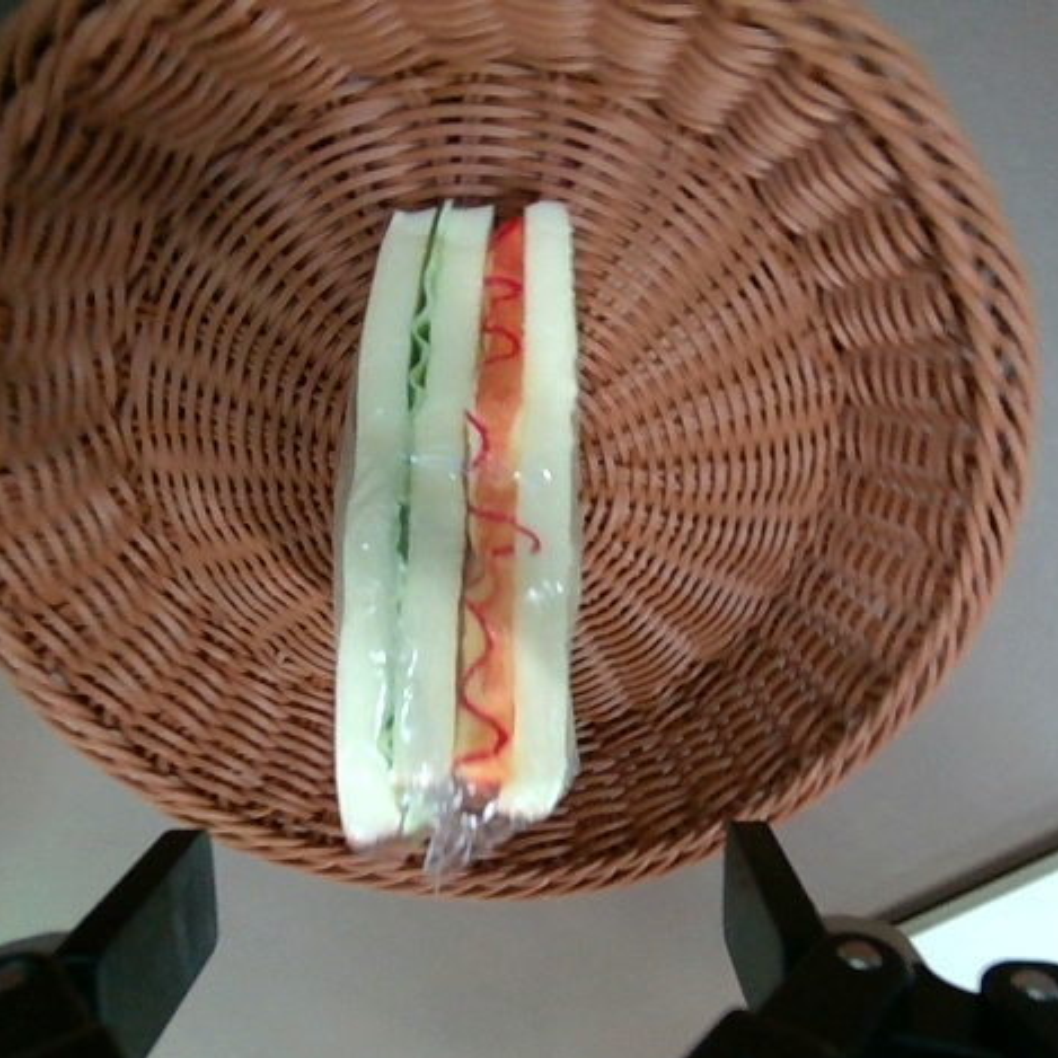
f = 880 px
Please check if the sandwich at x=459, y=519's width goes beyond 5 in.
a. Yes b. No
b.
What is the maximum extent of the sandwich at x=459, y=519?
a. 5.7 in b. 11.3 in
a.
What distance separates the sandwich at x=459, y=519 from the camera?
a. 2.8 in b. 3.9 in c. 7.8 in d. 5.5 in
c.
